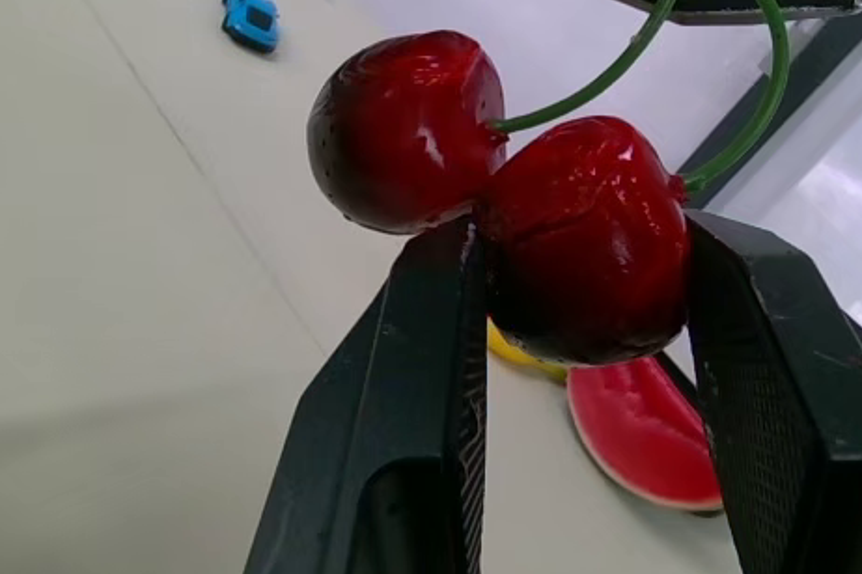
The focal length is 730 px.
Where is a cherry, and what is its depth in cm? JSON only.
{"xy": [405, 146], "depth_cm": 9.8}
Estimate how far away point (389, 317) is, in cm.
7.1
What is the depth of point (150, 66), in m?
0.477
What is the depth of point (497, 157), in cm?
10.5
